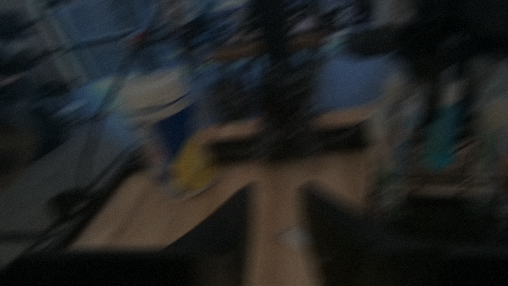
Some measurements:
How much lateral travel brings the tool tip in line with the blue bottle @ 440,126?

Right: 174 millimetres.

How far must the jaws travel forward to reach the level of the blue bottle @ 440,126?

149 millimetres.

